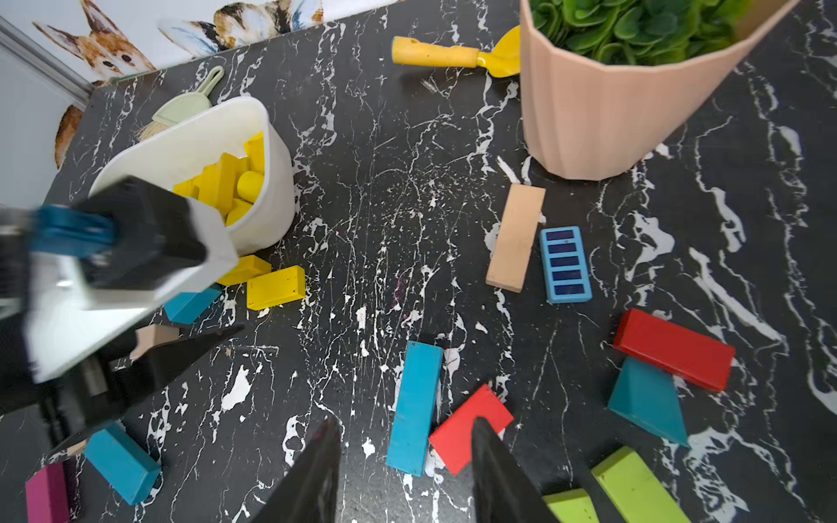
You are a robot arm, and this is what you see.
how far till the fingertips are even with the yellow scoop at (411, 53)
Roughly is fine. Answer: 13 in.
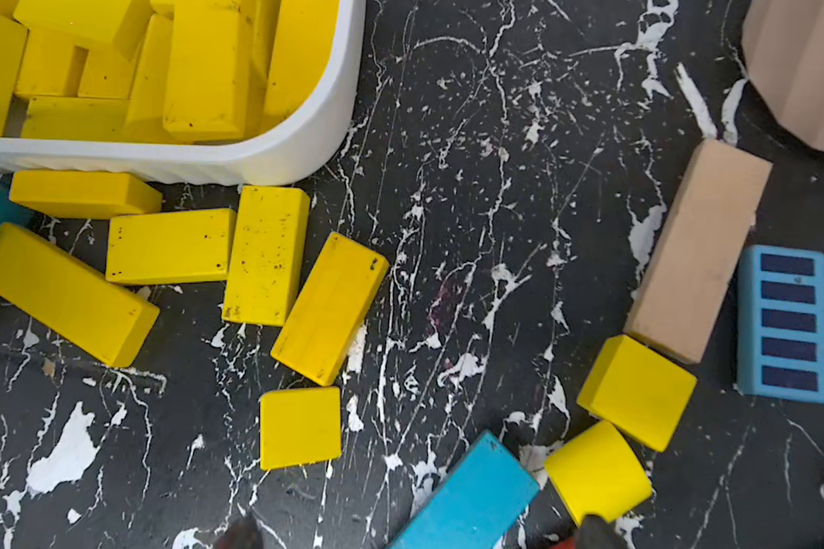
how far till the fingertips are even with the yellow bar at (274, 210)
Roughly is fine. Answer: 6 in.
